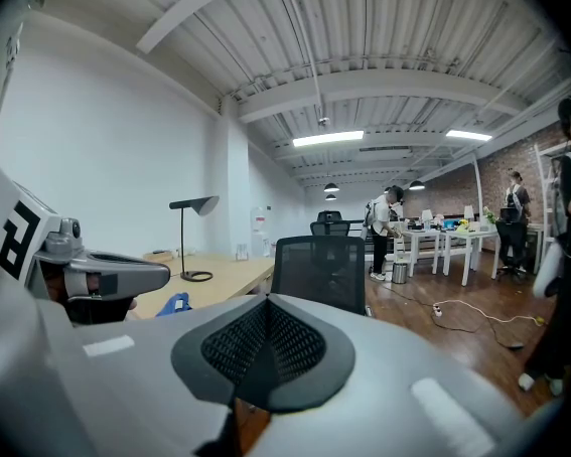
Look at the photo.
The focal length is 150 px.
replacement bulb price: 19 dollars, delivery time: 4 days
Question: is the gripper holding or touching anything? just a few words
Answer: no, nothing

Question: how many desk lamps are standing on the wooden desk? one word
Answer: one

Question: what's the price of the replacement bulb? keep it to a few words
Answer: 19 dollars

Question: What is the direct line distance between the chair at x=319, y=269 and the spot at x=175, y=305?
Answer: 0.67 meters

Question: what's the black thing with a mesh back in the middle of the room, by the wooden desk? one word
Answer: chair

